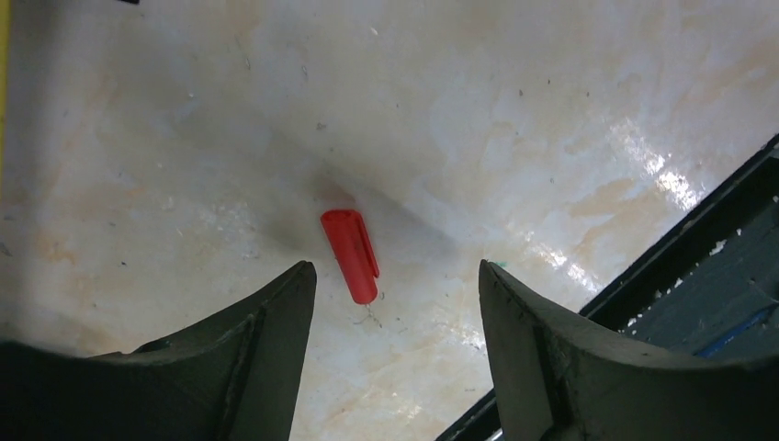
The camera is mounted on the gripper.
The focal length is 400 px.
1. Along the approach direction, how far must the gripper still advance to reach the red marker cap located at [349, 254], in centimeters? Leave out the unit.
0.9
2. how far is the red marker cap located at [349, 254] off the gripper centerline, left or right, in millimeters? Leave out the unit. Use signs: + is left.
18
